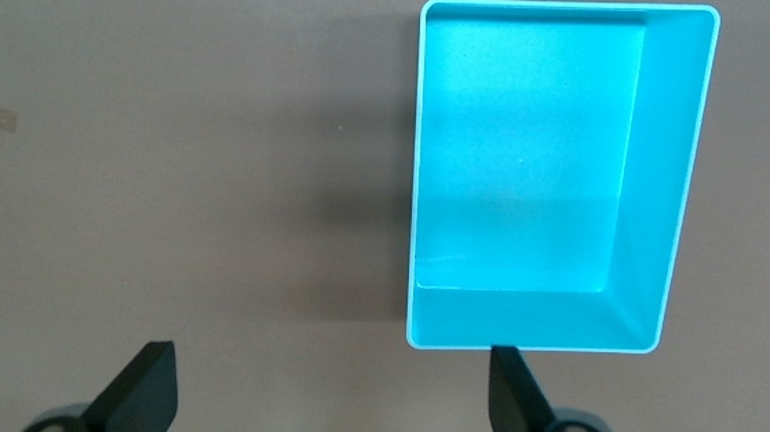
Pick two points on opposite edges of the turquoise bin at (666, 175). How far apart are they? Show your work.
True size ≈ 25.6 cm
Edge pixels: (413, 170), (689, 182)
Size in the image = √((689 − 413)² + (182 − 170)²) = 276 px
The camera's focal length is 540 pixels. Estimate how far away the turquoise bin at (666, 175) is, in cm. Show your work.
Depth = focal length × true size ÷ size in the image = 540 × 25.6 ÷ 276 = 50.1 cm
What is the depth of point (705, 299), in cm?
60.3
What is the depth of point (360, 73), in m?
0.54
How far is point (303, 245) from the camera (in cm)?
58.8
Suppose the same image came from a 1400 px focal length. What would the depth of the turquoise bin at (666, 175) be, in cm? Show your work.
Depth = focal length × true size ÷ size in the image = 1400 × 25.6 ÷ 276 = 129.9 cm
